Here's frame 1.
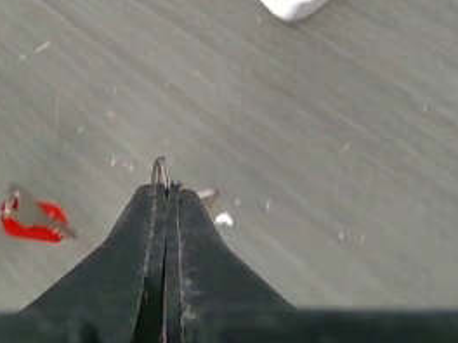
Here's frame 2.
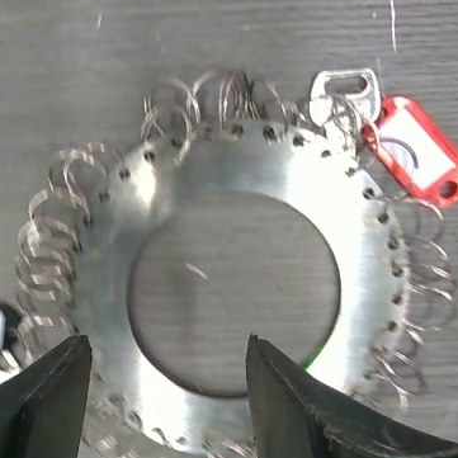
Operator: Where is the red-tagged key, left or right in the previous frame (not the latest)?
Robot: left
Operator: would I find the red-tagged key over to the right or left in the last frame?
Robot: right
